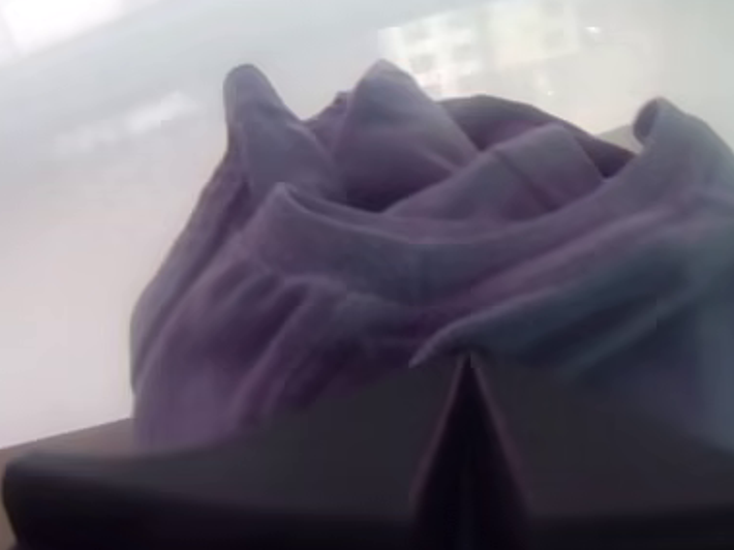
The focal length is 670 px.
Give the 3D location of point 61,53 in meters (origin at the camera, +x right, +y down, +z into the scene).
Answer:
(-0.224, -0.148, 0.420)

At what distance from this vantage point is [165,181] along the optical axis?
0.500 m

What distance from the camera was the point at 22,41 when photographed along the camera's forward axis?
1.341ft

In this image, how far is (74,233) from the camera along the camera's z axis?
1.699 ft

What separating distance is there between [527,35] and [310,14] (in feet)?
0.522

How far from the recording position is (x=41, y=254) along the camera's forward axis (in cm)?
52.6

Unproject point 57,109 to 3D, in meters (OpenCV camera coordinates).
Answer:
(-0.235, -0.114, 0.448)

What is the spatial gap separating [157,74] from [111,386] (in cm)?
23.6

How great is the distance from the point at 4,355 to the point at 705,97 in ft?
2.191

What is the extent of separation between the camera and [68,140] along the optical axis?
0.466 m

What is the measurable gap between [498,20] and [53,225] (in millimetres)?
390

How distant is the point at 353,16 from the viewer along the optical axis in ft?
1.414

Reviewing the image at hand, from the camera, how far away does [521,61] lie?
0.467 metres

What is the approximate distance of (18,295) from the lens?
0.548m

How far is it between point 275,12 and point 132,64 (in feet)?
0.360

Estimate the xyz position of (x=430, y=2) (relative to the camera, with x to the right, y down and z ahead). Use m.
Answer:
(0.041, -0.187, 0.430)

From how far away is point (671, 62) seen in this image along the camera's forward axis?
0.480 metres
